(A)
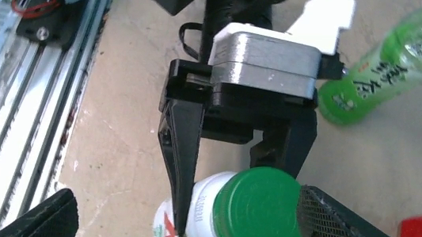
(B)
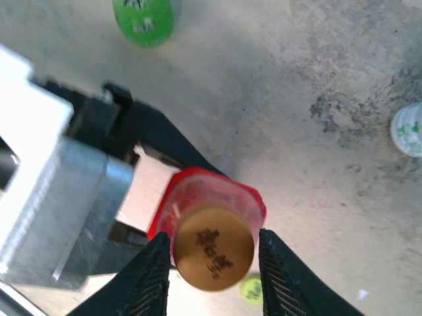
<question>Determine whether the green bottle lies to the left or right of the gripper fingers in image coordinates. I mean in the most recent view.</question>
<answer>left</answer>
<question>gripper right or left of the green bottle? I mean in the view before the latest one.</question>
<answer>left</answer>
